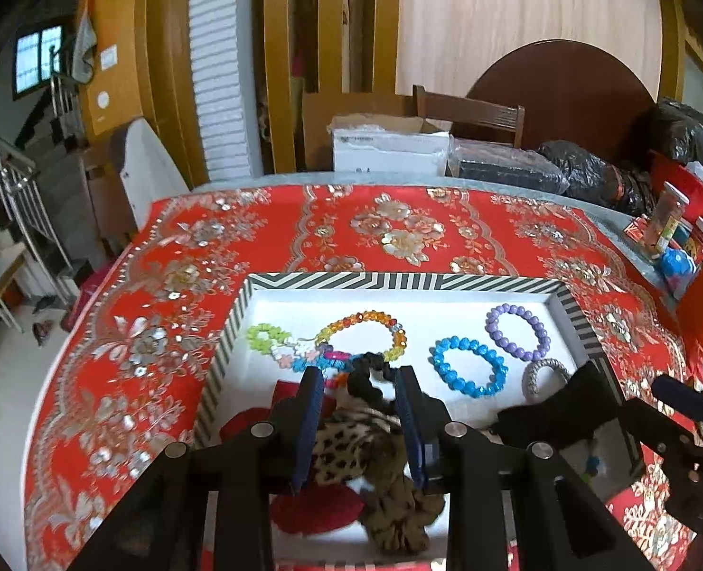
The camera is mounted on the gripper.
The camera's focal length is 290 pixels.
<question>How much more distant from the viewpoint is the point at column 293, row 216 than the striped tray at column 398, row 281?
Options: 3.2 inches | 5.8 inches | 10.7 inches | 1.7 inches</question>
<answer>5.8 inches</answer>
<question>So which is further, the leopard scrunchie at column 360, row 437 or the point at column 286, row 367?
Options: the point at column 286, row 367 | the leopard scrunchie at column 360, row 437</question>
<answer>the point at column 286, row 367</answer>
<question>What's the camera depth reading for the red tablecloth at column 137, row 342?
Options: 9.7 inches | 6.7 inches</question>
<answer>9.7 inches</answer>
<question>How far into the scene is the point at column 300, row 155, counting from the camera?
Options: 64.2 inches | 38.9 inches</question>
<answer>38.9 inches</answer>
